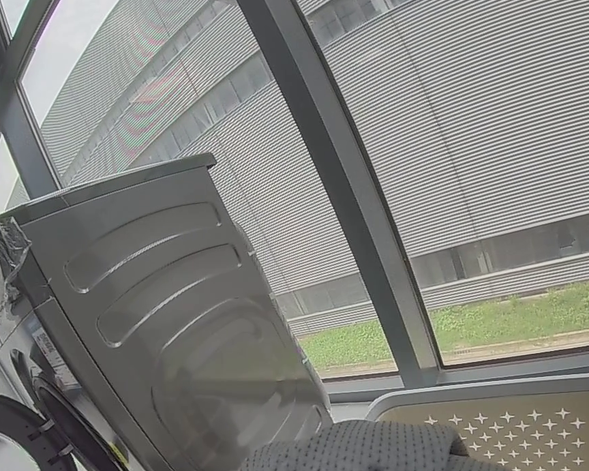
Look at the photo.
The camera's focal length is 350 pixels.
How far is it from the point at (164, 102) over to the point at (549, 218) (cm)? Around 120.6 cm.
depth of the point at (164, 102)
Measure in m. The camera is 1.189 m from the point at (164, 102).
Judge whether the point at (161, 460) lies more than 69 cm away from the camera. Nope.
